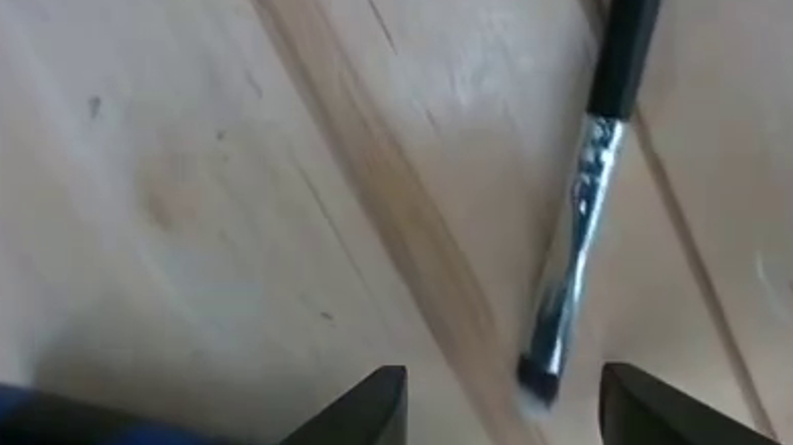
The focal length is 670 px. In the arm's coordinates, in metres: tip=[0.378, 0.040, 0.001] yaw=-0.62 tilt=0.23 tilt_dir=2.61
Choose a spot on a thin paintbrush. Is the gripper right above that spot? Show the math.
Thin paintbrush: pixel (569, 260)
Where the gripper would land: (524, 387)
Offset right in the image ≈ 0.006 m
Offset up in the image ≈ 0.023 m
Image right, in the arm's axes = (cos(yaw), sin(yaw)) = (cos(-0.62), sin(-0.62)) = (0.814, -0.581)
Image up, in the arm's axes = (-sin(yaw), cos(yaw)) = (0.581, 0.814)
Move = offset right × image right + offset up × image up = 0.006 × (0.814, -0.581) + 0.023 × (0.581, 0.814) = (0.018, 0.015) m
New position = tip + move = (0.378, 0.040) + (0.018, 0.015) = (0.396, 0.055) m
Distance to move = √(0.018² + 0.015²) = 0.023 m
Lined up (within 0.02 m)? 0.023 ≥ 0.02, so no
